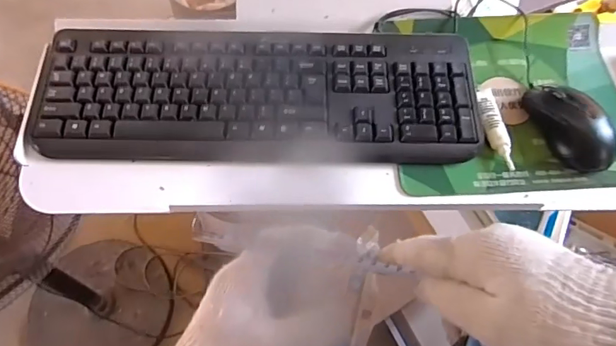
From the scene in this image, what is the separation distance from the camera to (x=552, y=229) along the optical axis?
74.4 centimetres

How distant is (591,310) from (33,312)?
5.293ft

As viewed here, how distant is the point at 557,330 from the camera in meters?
0.264

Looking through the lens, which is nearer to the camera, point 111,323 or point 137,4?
point 111,323

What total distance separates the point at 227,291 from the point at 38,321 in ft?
4.671

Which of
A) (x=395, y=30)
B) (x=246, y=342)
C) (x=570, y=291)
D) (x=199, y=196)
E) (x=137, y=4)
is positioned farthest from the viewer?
(x=137, y=4)

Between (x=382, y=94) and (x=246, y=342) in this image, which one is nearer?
(x=246, y=342)

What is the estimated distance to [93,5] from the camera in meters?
2.106

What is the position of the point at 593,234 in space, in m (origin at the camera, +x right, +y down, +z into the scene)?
(0.492, 0.106, 0.811)

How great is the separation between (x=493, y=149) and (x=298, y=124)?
0.199 m

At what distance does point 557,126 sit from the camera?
477 mm

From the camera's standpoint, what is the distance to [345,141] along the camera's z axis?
455 millimetres

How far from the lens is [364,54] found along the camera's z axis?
1.645 ft

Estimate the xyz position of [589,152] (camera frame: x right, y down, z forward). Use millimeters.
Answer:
(280, -21, 468)

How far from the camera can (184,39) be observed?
19.75 inches

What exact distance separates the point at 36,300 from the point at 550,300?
1585mm

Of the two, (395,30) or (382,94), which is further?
(395,30)

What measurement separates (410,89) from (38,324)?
1474 mm

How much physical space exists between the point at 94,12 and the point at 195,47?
75.40 inches

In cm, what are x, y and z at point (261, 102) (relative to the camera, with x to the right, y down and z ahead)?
(-4.7, -7.1, 46.7)

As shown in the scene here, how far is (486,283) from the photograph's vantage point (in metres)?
0.288

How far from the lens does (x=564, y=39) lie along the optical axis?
1.781 feet

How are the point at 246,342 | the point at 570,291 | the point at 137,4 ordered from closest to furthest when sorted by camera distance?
the point at 570,291
the point at 246,342
the point at 137,4
